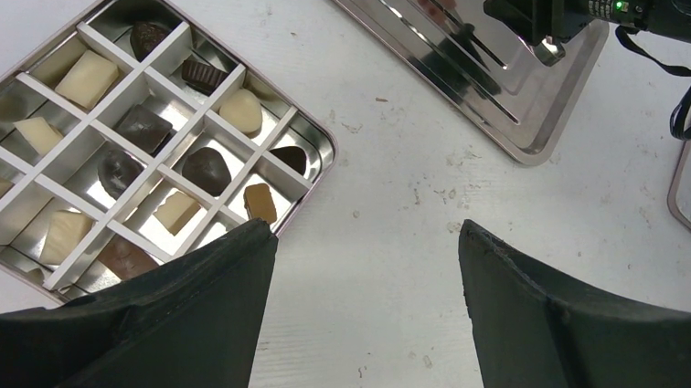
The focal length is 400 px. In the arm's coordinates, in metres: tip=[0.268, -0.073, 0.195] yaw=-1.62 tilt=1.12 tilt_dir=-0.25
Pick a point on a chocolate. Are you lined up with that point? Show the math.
Chocolate: at (205, 167)
Where the gripper would land, going straight down: (284, 243)
Offset right in the image ≈ -0.063 m
Offset up in the image ≈ 0.051 m
Image right, in the arm's axes = (cos(yaw), sin(yaw)) = (cos(-1.62), sin(-1.62)) = (-0.049, -0.999)
Image up, in the arm's axes = (-sin(yaw), cos(yaw)) = (0.999, -0.049)
Move = offset right × image right + offset up × image up = -0.063 × (-0.049, -0.999) + 0.051 × (0.999, -0.049) = (0.054, 0.060) m
Target = tip + move = (0.268, -0.073) + (0.054, 0.060) = (0.322, -0.013) m
Length of the move = √(0.054² + 0.060²) = 0.081 m
Lined up (within 0.02 m)? 0.081 ≥ 0.02, so no
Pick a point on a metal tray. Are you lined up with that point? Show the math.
Metal tray: at (54, 178)
Where the gripper would land, going straight down: (284, 243)
Offset right in the image ≈ -0.148 m
Offset up in the image ≈ 0.035 m
Image right, in the arm's axes = (cos(yaw), sin(yaw)) = (cos(-1.62), sin(-1.62)) = (-0.049, -0.999)
Image up, in the arm's axes = (-sin(yaw), cos(yaw)) = (0.999, -0.049)
Move = offset right × image right + offset up × image up = -0.148 × (-0.049, -0.999) + 0.035 × (0.999, -0.049) = (0.042, 0.146) m
Target = tip + move = (0.268, -0.073) + (0.042, 0.146) = (0.310, 0.073) m
Length of the move = √(0.042² + 0.146²) = 0.152 m
Lined up (within 0.02 m)? 0.152 ≥ 0.02, so no
